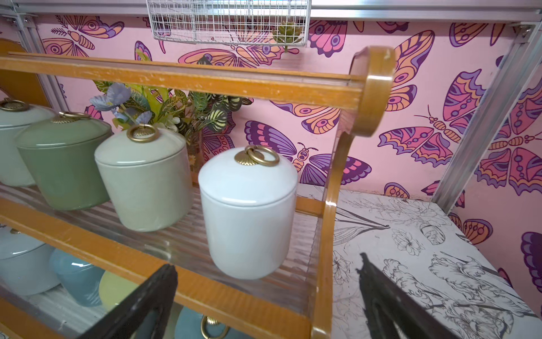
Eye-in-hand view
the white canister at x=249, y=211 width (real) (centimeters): 7
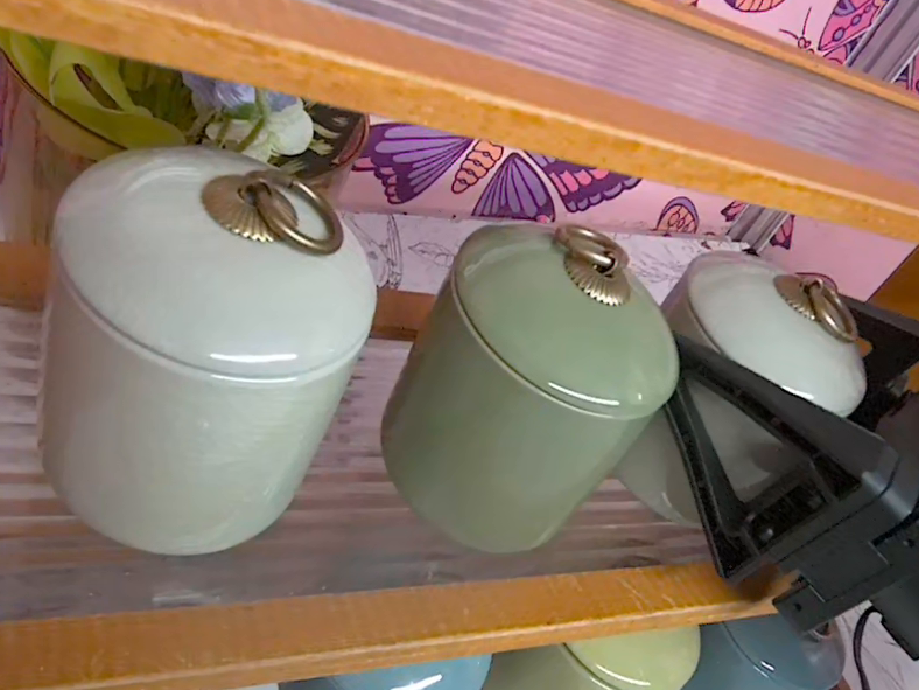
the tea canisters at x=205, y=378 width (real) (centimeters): 7
